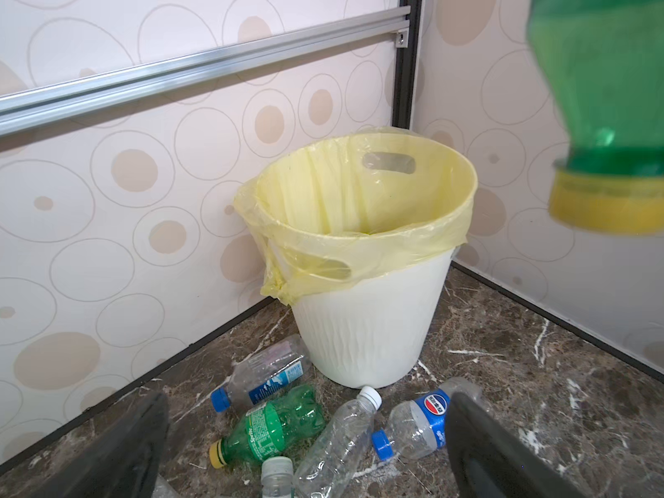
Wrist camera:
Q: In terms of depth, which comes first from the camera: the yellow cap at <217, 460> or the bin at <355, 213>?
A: The yellow cap
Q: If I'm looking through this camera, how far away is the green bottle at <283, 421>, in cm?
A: Approximately 37.3 cm
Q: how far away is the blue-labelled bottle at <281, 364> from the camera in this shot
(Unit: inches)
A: Approximately 17.6 in
